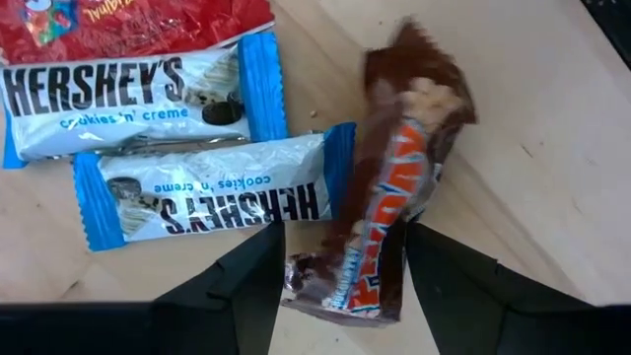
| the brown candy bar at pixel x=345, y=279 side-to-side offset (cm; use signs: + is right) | -0.2 |
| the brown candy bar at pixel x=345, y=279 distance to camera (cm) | 9.5 |
